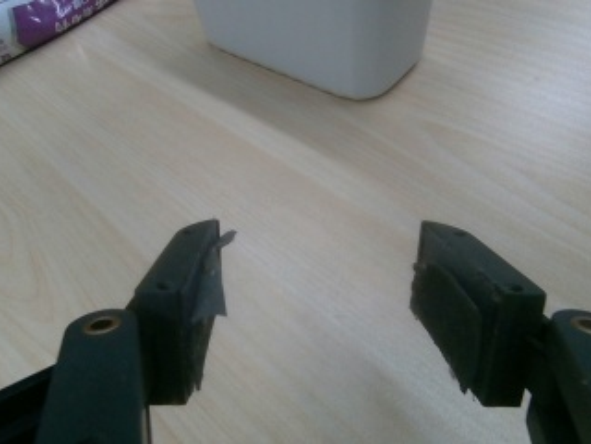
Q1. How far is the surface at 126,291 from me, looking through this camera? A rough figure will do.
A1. around 17 cm

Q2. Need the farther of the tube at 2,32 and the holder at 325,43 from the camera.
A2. the tube

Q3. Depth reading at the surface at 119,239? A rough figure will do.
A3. around 19 cm

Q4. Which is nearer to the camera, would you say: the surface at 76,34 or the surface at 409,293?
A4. the surface at 409,293

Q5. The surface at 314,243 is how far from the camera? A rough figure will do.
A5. around 18 cm

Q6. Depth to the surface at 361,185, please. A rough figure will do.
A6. around 19 cm

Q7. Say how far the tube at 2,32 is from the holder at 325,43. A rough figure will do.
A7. around 24 cm

